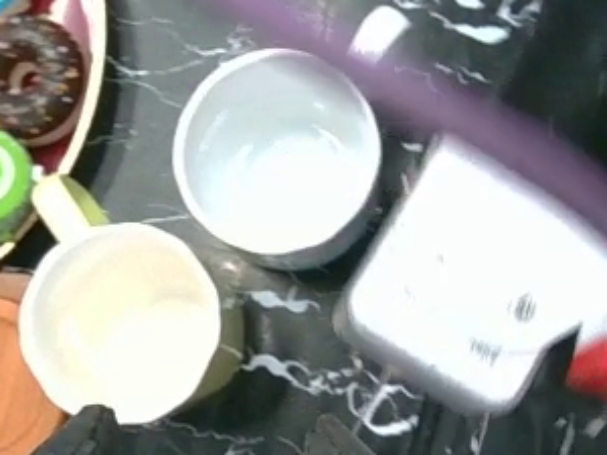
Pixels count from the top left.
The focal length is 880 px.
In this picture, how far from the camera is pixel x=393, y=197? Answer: 17.9in.
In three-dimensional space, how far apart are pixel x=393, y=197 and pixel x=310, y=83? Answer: 3.8in.
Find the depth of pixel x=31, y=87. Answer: 17.8in.
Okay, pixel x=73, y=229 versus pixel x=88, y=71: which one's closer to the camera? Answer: Pixel x=73, y=229.
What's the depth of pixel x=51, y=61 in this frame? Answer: 17.7in.
